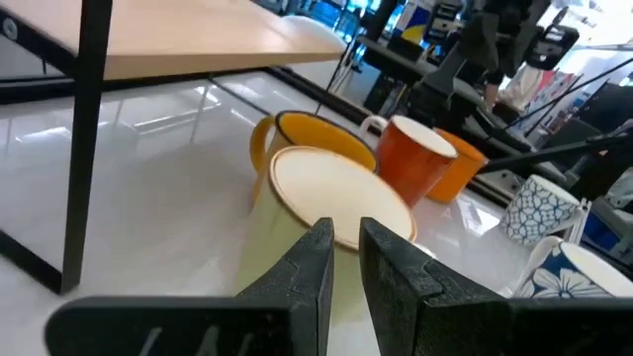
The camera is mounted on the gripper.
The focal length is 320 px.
Is the closest approach of the TCP's axis to the cream mug located at (x=331, y=193) within 3 centimetres?
Answer:
Yes
How much more forward travel do the fingers need to be level with the cream mug located at (x=331, y=193)? Round it. Spell it out.
Answer:
Eight centimetres
